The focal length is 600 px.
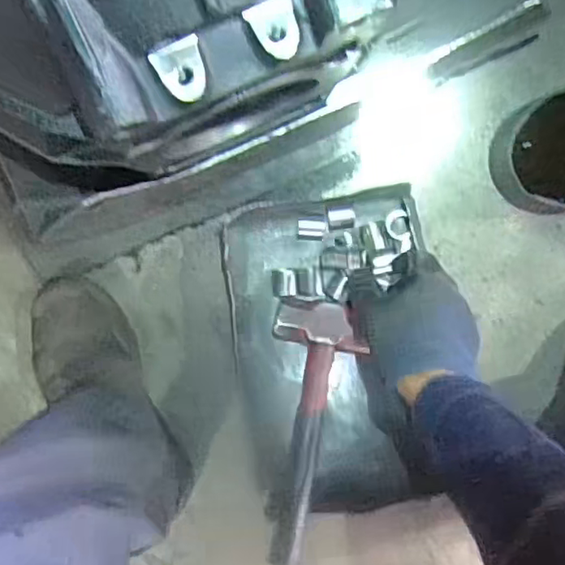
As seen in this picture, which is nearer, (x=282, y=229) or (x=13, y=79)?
(x=13, y=79)

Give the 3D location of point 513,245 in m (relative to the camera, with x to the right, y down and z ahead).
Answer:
(0.236, -0.038, 0.619)

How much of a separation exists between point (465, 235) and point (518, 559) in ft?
1.192

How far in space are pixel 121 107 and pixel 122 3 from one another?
0.151ft

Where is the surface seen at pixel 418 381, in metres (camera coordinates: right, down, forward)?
(0.096, 0.070, 0.428)

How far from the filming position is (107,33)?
28.2cm

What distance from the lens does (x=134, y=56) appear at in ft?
0.953

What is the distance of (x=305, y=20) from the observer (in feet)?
0.987

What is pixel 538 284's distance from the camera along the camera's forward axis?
0.618 meters

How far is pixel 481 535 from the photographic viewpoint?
0.353 meters

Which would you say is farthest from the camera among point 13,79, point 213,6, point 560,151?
point 560,151

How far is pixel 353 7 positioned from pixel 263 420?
0.434m

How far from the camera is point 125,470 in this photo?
513 millimetres

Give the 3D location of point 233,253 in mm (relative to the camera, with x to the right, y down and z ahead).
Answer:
(-50, -29, 611)

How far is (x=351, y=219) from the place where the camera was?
0.600 m

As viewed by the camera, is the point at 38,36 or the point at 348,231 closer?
the point at 38,36

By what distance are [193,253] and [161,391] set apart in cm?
15.0

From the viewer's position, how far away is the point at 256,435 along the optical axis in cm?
62.1

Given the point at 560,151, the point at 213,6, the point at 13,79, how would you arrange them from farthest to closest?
the point at 560,151, the point at 13,79, the point at 213,6

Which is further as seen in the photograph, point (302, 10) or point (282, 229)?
point (282, 229)

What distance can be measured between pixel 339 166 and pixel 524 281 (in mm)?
223

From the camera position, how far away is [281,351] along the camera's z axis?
613mm

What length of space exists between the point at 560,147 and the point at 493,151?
6.3cm
